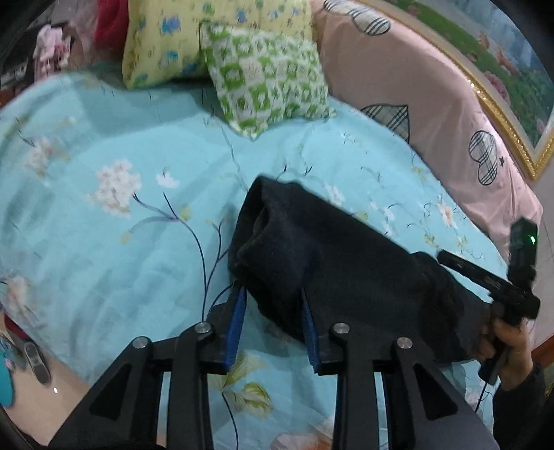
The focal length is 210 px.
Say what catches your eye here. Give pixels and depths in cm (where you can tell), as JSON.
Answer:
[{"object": "yellow pillow", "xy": [166, 38]}, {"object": "dark navy pants", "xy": [332, 263], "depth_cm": 16.5}, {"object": "green-and-white pillow", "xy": [266, 76], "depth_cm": 28.9}, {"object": "light blue floral bedsheet", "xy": [121, 225], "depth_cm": 14.2}]

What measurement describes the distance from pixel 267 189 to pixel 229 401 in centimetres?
15.4

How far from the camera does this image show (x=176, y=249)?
0.15 metres

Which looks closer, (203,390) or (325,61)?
(203,390)

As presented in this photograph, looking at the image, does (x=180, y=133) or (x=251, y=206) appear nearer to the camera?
(x=251, y=206)

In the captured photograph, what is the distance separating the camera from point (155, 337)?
11.2 centimetres

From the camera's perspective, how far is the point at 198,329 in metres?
0.07

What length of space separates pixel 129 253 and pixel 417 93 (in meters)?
0.71

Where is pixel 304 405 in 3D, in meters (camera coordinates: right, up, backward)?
(0.024, -0.125, -0.117)

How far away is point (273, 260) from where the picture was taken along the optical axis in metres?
0.12

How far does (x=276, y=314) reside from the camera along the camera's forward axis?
0.14m

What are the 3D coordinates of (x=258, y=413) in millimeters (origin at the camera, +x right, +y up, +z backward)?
(-9, -122, -107)

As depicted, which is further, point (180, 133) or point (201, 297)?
point (180, 133)

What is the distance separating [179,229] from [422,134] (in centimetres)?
67.0

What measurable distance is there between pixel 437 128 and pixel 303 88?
428mm

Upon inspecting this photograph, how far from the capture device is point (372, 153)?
443 millimetres

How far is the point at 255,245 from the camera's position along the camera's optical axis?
0.12 meters

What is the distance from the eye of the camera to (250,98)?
0.29 metres
